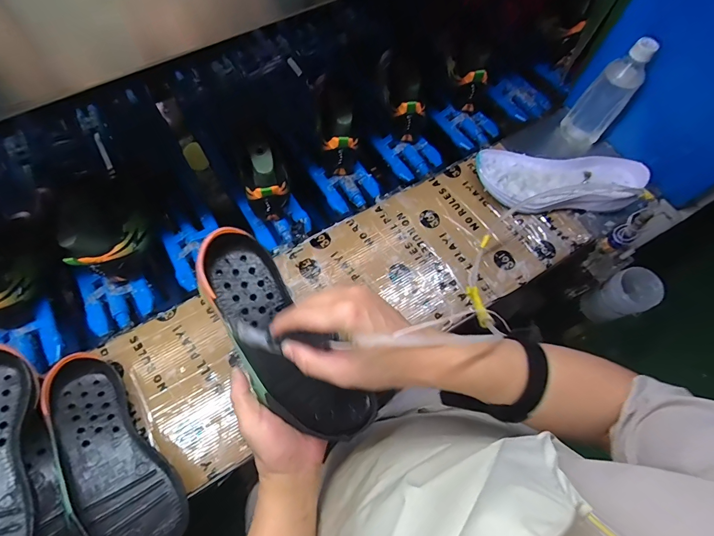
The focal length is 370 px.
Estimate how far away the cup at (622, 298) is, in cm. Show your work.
Edge pixels: (581, 311), (661, 280)
Real size: about 15.7 cm
Size in pixels = sqrt((661 - 581)^2 + (311 - 280)^2) = 86 px
Distance = focal length * real size / size in pixels = 370 * 15.7 / 86 = 67.5 cm
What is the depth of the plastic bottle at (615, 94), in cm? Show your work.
Edge pixels: (654, 38), (568, 143)
Real size: about 22.5 cm
Size in pixels = sqrt((654 - 568)^2 + (143 - 38)^2) = 136 px
Distance = focal length * real size / size in pixels = 370 * 22.5 / 136 = 61.2 cm
